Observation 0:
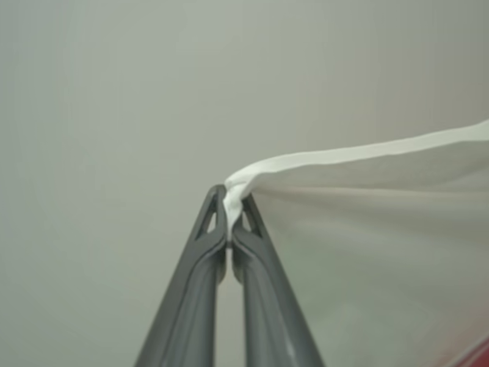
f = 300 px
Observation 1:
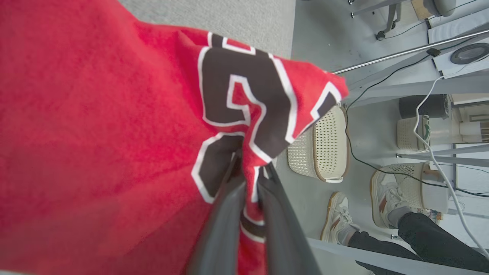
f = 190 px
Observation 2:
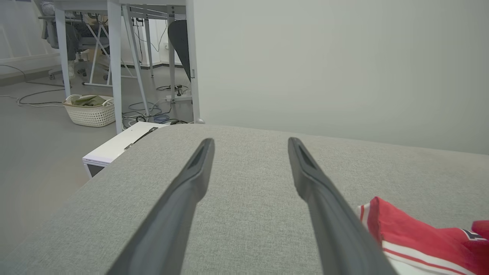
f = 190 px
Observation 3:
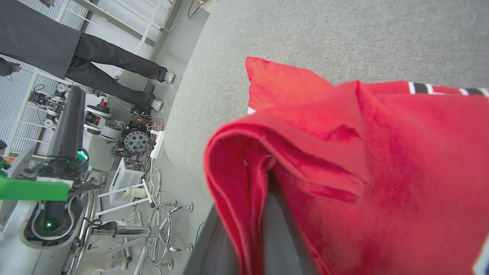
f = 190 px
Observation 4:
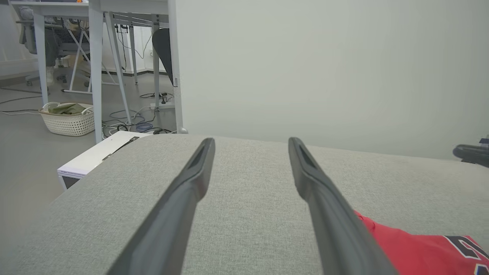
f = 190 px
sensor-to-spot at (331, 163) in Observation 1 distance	0.729 meters
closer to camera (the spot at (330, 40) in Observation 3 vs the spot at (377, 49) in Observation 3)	The spot at (377, 49) in Observation 3
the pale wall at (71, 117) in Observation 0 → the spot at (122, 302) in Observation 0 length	0.245 meters
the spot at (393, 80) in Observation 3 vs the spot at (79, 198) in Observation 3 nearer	The spot at (393, 80) in Observation 3
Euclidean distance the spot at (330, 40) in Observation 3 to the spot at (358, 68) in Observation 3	0.051 meters
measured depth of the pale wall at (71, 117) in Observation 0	0.361 meters
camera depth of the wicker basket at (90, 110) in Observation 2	1.176 meters
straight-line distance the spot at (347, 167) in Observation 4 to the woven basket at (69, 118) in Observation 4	1.497 meters
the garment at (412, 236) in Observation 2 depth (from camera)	0.205 meters
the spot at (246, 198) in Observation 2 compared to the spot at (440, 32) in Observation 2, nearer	The spot at (246, 198) in Observation 2
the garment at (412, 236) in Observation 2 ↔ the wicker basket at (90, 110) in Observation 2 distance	1.558 meters
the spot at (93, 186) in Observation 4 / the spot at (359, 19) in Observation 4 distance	0.801 meters
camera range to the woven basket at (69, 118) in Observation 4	1.111 meters
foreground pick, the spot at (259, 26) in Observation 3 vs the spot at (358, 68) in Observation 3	The spot at (358, 68) in Observation 3
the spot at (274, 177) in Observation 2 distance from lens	0.337 meters
